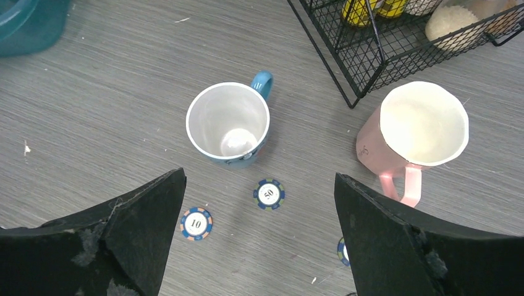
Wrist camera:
<question>The pink mug at (413,134) — left of the gripper or not? (yes/no)</question>
<answer>no</answer>
<question>How much farther forward along the approach axis is the blue mug at (228,112) than the fingertips?</question>
<answer>about 155 mm</answer>
<question>Side offset from my fingertips to the blue mug at (228,112)?</question>
<answer>39 mm left</answer>
